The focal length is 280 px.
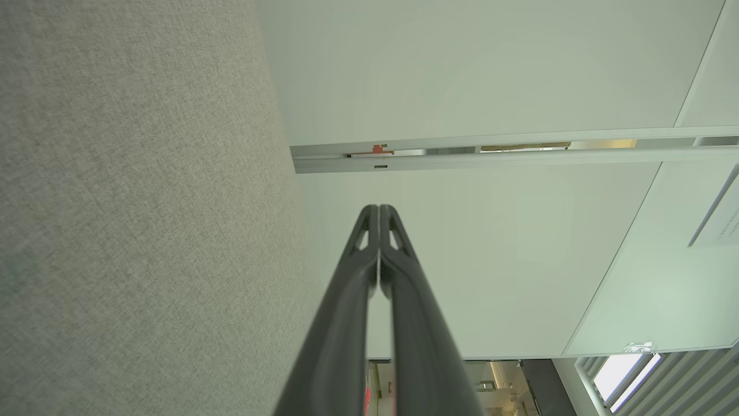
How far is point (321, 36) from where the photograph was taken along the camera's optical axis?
607 millimetres

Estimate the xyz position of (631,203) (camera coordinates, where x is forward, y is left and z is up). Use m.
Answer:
(0.798, -0.755, -0.018)

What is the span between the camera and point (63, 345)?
118mm

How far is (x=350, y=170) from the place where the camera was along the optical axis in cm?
76.7

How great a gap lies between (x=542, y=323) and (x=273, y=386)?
112.7 centimetres

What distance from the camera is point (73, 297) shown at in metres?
0.12

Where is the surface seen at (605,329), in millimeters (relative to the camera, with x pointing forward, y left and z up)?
(1128, -963, -544)

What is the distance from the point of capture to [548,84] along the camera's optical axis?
2.082 ft

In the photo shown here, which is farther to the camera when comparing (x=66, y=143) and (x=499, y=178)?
(x=499, y=178)

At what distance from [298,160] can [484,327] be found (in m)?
0.94

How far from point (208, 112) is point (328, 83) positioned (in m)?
0.48

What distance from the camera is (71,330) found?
122mm

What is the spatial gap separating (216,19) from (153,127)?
0.13 metres

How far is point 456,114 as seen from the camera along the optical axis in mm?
680

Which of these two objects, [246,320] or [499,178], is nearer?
[246,320]

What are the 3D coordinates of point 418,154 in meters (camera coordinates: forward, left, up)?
(0.740, -0.124, 0.113)

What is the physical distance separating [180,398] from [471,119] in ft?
2.31

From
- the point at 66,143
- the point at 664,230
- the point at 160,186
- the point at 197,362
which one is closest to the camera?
the point at 66,143

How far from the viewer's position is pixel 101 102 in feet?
0.45

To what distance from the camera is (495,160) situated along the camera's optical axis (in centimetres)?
74.0

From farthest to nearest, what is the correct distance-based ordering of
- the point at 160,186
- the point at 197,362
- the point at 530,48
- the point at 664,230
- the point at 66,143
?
the point at 664,230, the point at 530,48, the point at 197,362, the point at 160,186, the point at 66,143

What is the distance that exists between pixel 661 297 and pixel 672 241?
0.932 feet

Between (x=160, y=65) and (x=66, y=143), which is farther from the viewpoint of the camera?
(x=160, y=65)
